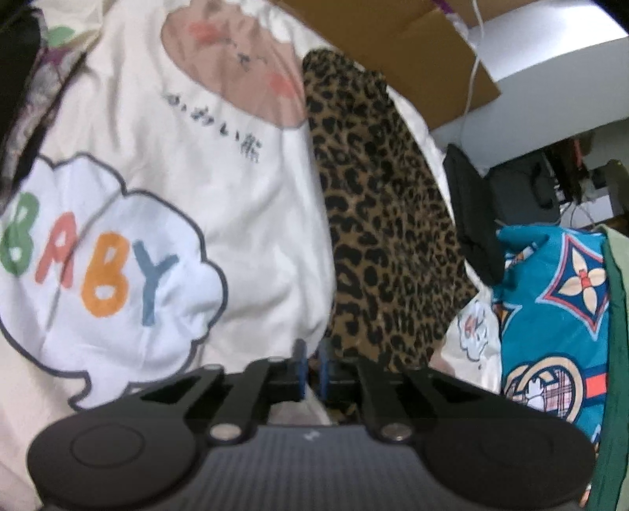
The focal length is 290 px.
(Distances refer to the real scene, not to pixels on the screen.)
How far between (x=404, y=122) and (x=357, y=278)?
29.5 centimetres

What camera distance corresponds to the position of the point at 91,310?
118mm

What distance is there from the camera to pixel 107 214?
0.13 metres

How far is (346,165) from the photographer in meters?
0.26

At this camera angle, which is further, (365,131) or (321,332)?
(365,131)

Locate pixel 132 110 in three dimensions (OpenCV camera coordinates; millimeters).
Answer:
(-124, -117, 150)

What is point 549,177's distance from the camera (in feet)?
2.24

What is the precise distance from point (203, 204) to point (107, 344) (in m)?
0.11

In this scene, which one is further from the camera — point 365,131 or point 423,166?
point 423,166

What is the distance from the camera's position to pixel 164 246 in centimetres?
15.8

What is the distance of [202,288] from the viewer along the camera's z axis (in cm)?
16.5

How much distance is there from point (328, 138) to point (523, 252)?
562 millimetres

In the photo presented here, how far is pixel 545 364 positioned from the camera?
426 mm

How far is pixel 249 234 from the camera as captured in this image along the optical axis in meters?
0.20

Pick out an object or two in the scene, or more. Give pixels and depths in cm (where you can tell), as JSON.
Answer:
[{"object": "green cloth", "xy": [617, 353]}, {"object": "teal patterned cloth", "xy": [550, 314], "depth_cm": 44.5}, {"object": "cream sheet", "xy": [235, 244], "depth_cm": 19.0}, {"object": "leopard-print garment", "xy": [385, 219], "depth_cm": 29.7}]

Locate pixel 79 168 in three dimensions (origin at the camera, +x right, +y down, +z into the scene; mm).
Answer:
(-136, -64, 122)

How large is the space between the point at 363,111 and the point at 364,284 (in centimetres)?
19.2

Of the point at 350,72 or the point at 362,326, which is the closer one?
the point at 362,326
